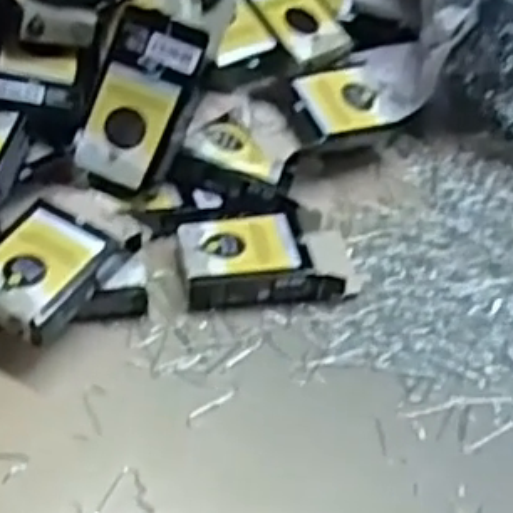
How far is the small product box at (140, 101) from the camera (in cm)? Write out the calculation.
Edge pixels: (169, 18), (110, 191)
Actual size ~ 10.6 cm
Apparent size = sqrt((169 - 110)**2 + (191 - 18)**2) = 183 px
Focal length ~ 940 px
Distance from the camera = focal length * actual size / apparent size = 940 * 10.6 / 183 = 54.4 cm
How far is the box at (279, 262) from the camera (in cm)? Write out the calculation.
Edge pixels: (178, 266), (348, 252)
Actual size ~ 9.6 cm
Apparent size = sqrt((348 - 178)**2 + (266 - 252)**2) = 171 px
Distance from the camera = focal length * actual size / apparent size = 940 * 9.6 / 171 = 52.8 cm
